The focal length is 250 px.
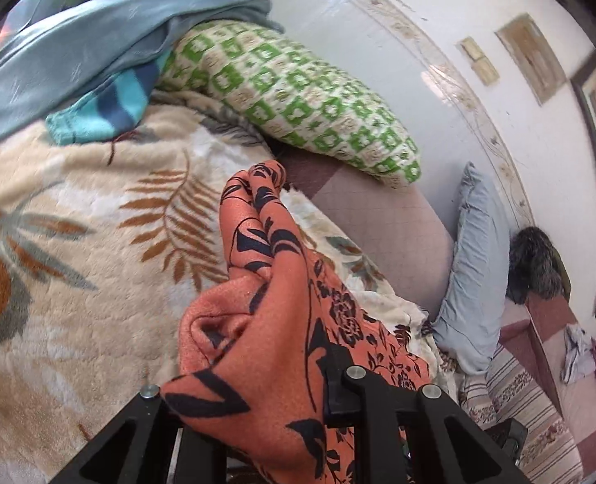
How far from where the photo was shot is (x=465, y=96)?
58.2 centimetres

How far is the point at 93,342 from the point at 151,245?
0.10 metres

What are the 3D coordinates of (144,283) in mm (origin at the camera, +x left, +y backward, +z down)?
(117, -165, 30)

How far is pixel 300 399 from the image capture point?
0.07 metres

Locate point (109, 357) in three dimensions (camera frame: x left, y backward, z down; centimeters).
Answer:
(11.9, -11.3, 7.1)

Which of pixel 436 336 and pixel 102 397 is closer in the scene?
pixel 102 397

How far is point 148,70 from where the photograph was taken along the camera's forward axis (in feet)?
0.78

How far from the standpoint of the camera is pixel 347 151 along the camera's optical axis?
1.342 feet

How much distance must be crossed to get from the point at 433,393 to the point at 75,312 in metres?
0.20

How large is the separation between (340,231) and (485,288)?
42.7 cm

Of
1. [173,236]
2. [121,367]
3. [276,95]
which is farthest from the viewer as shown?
[276,95]

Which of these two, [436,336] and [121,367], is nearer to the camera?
[121,367]

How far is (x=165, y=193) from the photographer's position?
9.08 inches

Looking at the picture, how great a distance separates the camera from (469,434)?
0.04 meters

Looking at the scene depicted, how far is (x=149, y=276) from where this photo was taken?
0.564 feet

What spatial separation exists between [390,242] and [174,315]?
0.48m

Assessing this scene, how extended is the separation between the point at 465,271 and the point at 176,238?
0.64 m

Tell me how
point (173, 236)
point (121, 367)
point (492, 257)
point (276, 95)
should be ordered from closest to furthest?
point (121, 367) → point (173, 236) → point (276, 95) → point (492, 257)

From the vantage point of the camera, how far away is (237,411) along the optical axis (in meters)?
0.06

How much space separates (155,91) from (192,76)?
6.2 cm

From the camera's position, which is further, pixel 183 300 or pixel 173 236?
pixel 173 236

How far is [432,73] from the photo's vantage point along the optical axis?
1.876ft

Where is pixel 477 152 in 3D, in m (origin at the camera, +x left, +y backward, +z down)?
(-0.616, -0.665, -0.321)
